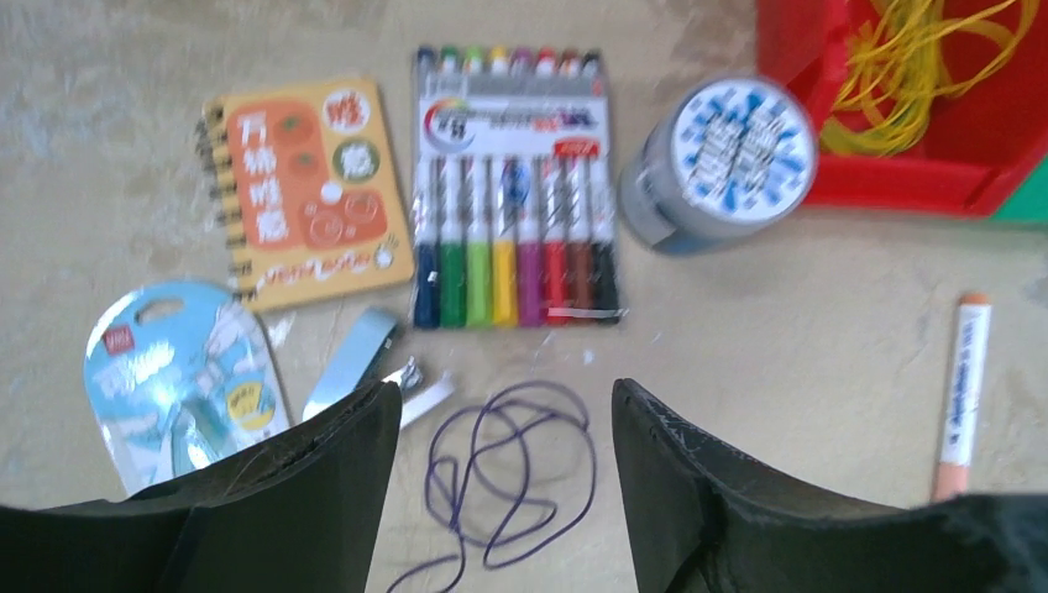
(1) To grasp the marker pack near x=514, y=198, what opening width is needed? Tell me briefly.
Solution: Maybe 9.7 cm.
